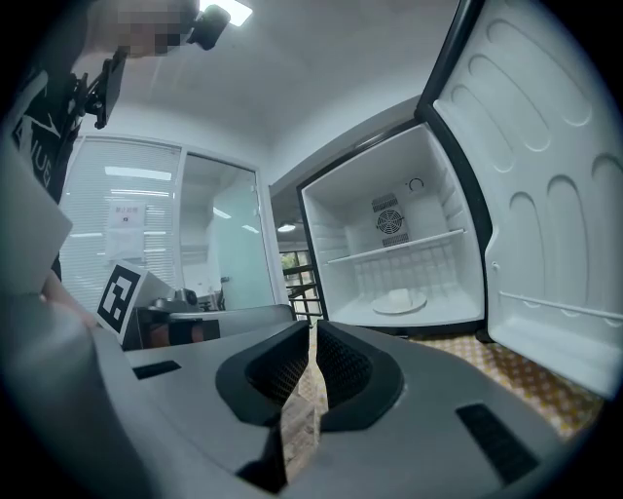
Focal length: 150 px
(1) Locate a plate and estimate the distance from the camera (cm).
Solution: (399, 302), 33.7 centimetres
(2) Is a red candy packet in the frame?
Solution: No
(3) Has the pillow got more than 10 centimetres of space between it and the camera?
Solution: This image doesn't seem to have a pillow in it.
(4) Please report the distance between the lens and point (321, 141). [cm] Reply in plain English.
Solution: From where the picture was taken, point (321, 141) is about 140.5 centimetres away.
